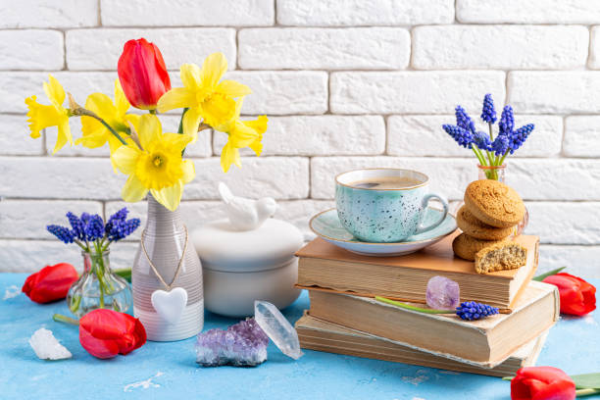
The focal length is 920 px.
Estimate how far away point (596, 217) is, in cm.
109.7
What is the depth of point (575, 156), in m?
1.080
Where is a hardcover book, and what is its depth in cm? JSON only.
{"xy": [402, 353], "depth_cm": 84.5}
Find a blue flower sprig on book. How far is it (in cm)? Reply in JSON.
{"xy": [460, 310], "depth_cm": 79.4}
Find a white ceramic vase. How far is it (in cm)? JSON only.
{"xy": [167, 267], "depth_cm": 88.2}
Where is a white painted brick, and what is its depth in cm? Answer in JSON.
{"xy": [500, 47], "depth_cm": 105.4}
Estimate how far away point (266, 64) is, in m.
1.082
